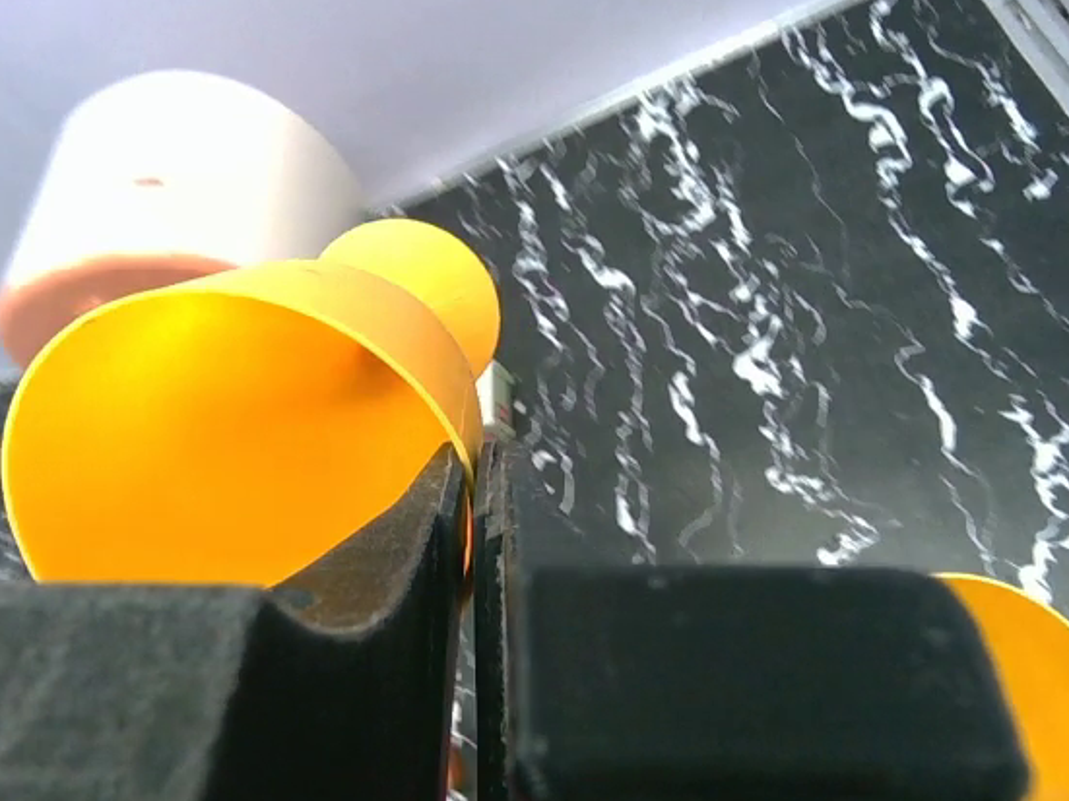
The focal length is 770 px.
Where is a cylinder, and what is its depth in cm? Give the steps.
Location: (181, 177)
Edges: (16, 244), (314, 132)
Size in pixels = √((314 − 16)² + (244 − 132)²) = 318 px
True size ≈ 21.3 cm
Depth = focal length × true size / size in pixels = 770 × 21.3 / 318 = 51.6 cm
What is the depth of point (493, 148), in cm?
71.3
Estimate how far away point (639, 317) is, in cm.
56.2
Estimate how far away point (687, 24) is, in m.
0.643
